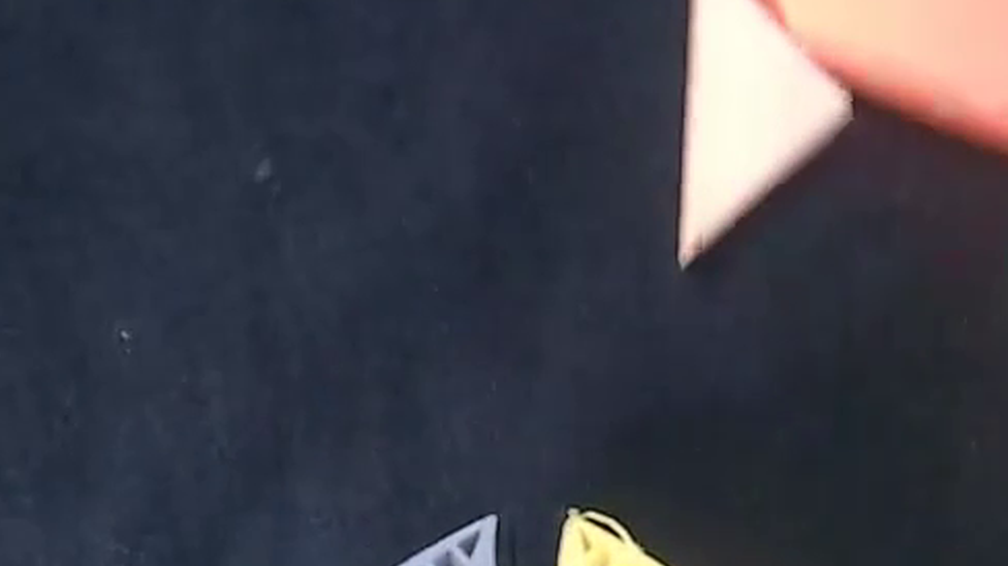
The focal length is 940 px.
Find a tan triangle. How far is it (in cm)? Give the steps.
Position in the image: (761, 104)
Endpoints: (685, 98), (850, 106)
Span in the image = sqrt((850 - 685)^2 + (106 - 98)^2) = 165 px
Real span: about 2.5 cm
Depth = focal length * real span / span in the image = 940 * 2.5 / 165 = 14.2 cm
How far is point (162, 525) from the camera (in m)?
0.149
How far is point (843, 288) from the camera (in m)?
0.147
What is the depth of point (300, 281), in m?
0.148
